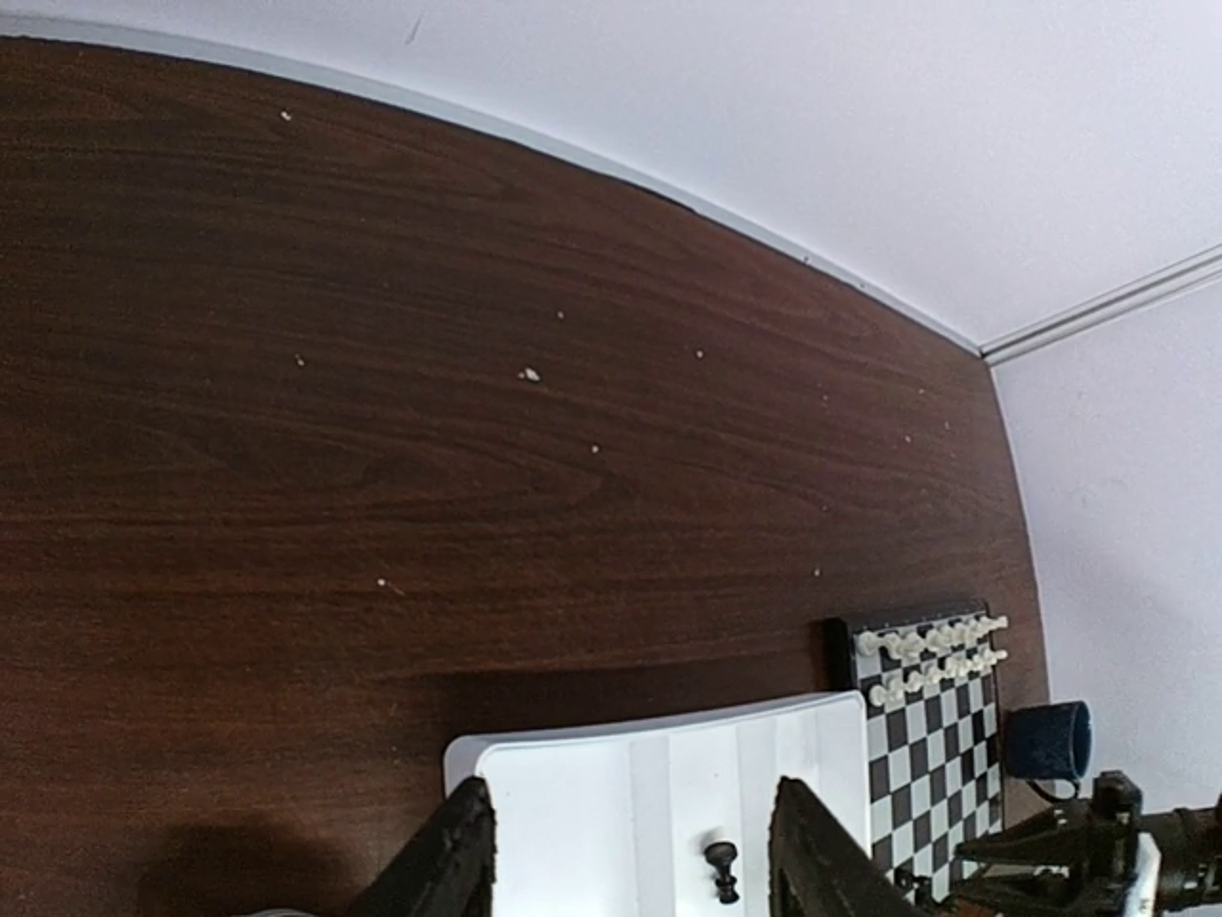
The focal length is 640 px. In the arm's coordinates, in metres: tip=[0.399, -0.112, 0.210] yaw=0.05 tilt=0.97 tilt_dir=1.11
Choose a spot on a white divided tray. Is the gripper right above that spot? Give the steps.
White divided tray: pixel (613, 810)
Where the gripper would land: (362, 738)
Gap right in the picture: about 0.132 m
Gap up in the picture: about -0.034 m
Picture right, in the arm's axes = (cos(yaw), sin(yaw)) = (cos(0.05), sin(0.05)) = (0.999, 0.050)
Picture up, in the arm's axes = (-sin(yaw), cos(yaw)) = (-0.050, 0.999)
Move = gap right * picture right + gap up * picture up = 0.132 * (0.999, 0.050) + (-0.034) * (-0.050, 0.999) = (0.134, -0.027) m
New position = tip + move = (0.399, -0.112) + (0.134, -0.027) = (0.533, -0.139) m
Distance to move = sqrt(0.134^2 + (-0.027)^2) = 0.137 m
Lined up (within 0.02 m)? 0.137 >= 0.02, so no
